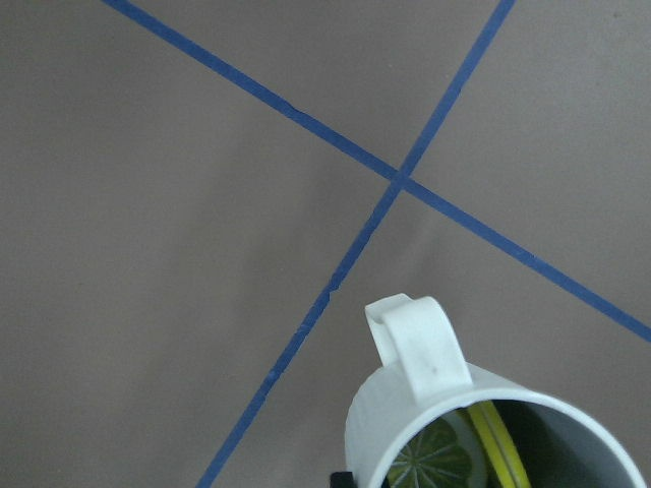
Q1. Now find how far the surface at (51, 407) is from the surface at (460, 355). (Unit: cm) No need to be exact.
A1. My estimate is 36 cm.

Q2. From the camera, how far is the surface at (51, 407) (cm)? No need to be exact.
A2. 38 cm.

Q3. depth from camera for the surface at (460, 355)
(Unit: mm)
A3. Its depth is about 151 mm.

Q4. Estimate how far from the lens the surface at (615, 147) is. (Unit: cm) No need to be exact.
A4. Roughly 36 cm.

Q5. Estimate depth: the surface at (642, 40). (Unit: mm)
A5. Around 349 mm.

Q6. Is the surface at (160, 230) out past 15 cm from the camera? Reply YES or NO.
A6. YES

